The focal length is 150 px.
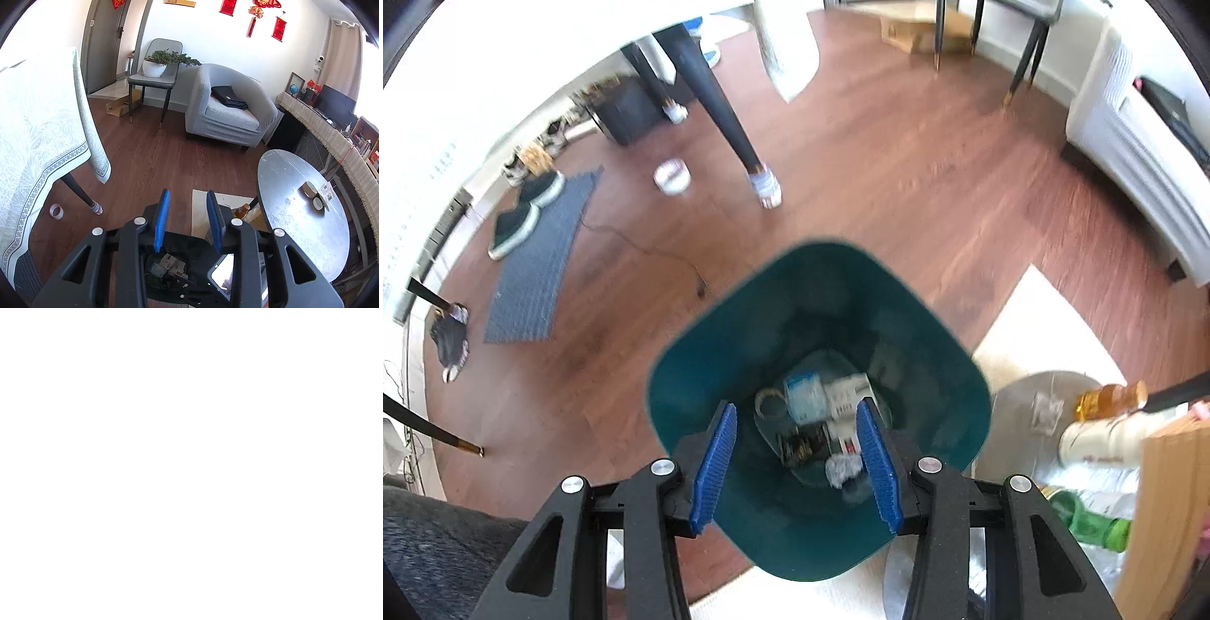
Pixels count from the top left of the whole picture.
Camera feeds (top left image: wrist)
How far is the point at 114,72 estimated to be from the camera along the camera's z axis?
2.031m

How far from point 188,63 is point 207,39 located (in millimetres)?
394

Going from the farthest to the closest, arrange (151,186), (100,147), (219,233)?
(151,186), (100,147), (219,233)

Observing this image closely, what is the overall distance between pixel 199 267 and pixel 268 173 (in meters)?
0.292

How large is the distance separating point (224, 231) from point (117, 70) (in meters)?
2.957

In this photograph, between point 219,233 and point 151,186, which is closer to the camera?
point 219,233

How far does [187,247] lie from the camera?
18.45 inches

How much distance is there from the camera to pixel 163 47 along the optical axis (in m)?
1.148

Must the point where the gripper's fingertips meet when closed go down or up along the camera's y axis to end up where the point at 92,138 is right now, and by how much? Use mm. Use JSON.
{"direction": "up", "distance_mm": 87}

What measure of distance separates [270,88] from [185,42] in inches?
44.23

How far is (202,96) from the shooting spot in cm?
94.7

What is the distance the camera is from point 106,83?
77.96 inches

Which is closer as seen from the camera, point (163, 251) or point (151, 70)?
point (163, 251)

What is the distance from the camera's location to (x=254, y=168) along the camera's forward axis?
122.6 centimetres

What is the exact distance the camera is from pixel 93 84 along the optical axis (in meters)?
1.676

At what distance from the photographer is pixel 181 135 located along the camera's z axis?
52.06 inches

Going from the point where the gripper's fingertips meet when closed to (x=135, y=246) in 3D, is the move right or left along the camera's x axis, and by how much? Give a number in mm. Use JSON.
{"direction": "left", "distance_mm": 25}

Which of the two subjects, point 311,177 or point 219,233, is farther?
point 311,177

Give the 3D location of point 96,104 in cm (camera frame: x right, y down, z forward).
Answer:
(-112.3, -63.2, 143.8)

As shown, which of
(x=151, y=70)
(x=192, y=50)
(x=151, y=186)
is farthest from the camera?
(x=192, y=50)

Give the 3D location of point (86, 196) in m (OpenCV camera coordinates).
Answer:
(-0.441, 0.172, 0.502)

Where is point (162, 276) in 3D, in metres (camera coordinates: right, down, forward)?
(-0.109, 0.518, 0.461)

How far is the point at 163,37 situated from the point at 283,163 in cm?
158.0

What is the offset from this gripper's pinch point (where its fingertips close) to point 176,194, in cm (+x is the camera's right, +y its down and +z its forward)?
(-6.9, 19.1, 70.8)

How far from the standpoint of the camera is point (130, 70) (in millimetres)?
2689

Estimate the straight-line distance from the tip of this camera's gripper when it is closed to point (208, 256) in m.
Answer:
0.094

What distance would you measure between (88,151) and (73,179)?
20.8 cm
